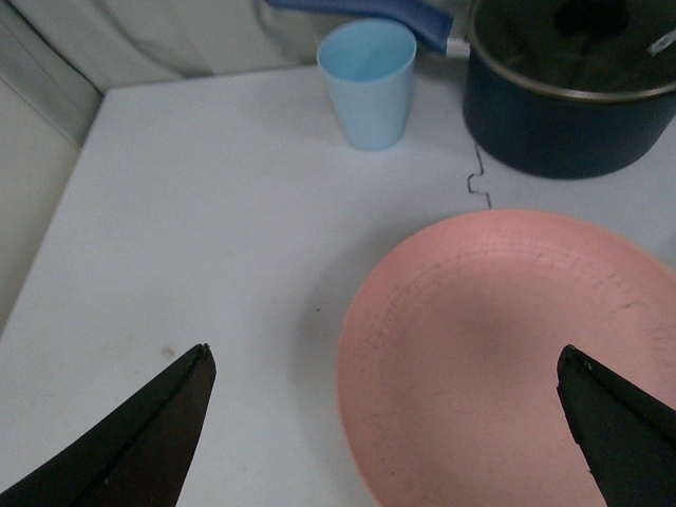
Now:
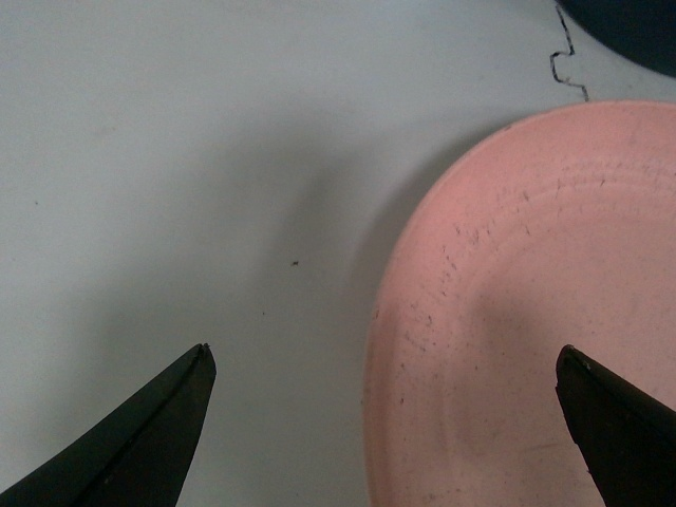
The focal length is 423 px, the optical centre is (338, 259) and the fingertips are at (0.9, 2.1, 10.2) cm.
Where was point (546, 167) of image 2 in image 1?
[449, 248]
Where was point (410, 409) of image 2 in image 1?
[367, 374]
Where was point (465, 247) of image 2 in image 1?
[401, 295]
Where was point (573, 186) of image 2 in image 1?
[467, 257]
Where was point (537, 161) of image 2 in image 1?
[442, 245]
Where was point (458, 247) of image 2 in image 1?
[397, 296]
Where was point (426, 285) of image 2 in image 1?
[378, 316]
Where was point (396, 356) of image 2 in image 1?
[360, 350]
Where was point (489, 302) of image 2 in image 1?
[414, 323]
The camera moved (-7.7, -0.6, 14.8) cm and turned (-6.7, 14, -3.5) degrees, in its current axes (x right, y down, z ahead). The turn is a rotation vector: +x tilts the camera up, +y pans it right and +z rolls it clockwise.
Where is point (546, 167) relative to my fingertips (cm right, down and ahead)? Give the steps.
Match in image 1: (449, 248)
Lens distortion: small
Corrected for the turn = (449, 248) rotated by (6.7, -14, 3.5) degrees = (346, 203)
Parallax in x = 346 - 546 = -200 px
Pixels from centre = 346 - 338 = 8 px
Depth = (focal length * move right - pixels from centre * move ahead) / parallax = (423 * (-7.7) - 8 * 14.8) / (-200) = (-3257.1 - 118.4) / (-200) = -3375.5 / (-200) = 16.9 cm
Right of the camera = (x - centre x) * depth / focal length = (546 - 338) * 16.9 / 423 = 8.3 cm
Down from the camera = (y - centre y) * depth / focal length = (167 - 259) * 16.9 / 423 = -3.7 cm
Offset = (right, down, depth) - fingertips = (8.3, -3.7, 16.9) - (0.9, 2.1, 10.2) = (7.4, -5.8, 6.7) cm
Between the fingers? no
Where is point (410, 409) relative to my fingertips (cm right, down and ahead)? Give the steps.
Match in image 1: (367, 374)
Lens distortion: small
Corrected for the turn = (367, 374) rotated by (6.7, -14, 3.5) degrees = (258, 322)
Parallax in x = 258 - 410 = -152 px
Pixels from centre = 258 - 338 = -80 px
Depth = (focal length * move right - pixels from centre * move ahead) / parallax = (423 * (-7.7) - (-80) * 14.8) / (-152) = (-3257.1 - (-1184)) / (-152) = -2073.1 / (-152) = 13.6 cm
Right of the camera = (x - centre x) * depth / focal length = (410 - 338) * 13.6 / 423 = 2.3 cm
Down from the camera = (y - centre y) * depth / focal length = (409 - 259) * 13.6 / 423 = 4.8 cm
Offset = (right, down, depth) - fingertips = (2.3, 4.8, 13.6) - (0.9, 2.1, 10.2) = (1.4, 2.7, 3.4) cm
Between the fingers? no
